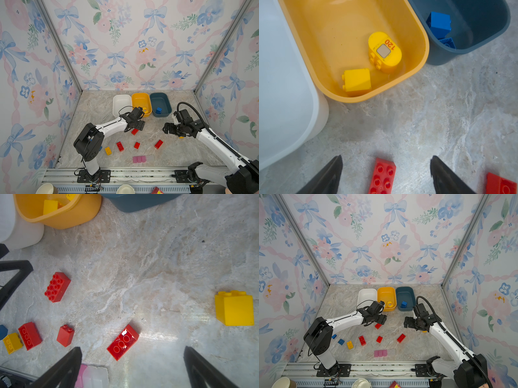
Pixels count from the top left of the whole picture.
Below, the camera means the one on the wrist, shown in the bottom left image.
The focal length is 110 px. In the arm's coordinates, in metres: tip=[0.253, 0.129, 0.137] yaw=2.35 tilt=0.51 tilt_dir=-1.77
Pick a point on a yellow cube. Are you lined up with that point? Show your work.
Yellow cube: at (234, 308)
Where the gripper would land: (150, 314)
Error right in the picture ≈ 0.119 m
Error up in the picture ≈ 0.026 m
Picture right, in the arm's axes = (cos(yaw), sin(yaw)) = (cos(2.35), sin(2.35)) = (-0.703, 0.711)
Picture up, in the arm's axes = (-sin(yaw), cos(yaw)) = (-0.711, -0.703)
Move = error right × picture right + error up × picture up = 0.119 × (-0.703, 0.711) + 0.026 × (-0.711, -0.703) = (-0.102, 0.066) m
Target = tip + move = (0.253, 0.129) + (-0.102, 0.066) = (0.151, 0.195) m
Distance to move = √((-0.102)² + 0.066²) = 0.121 m
Lined up (within 0.02 m)? 0.121 ≥ 0.02, so no
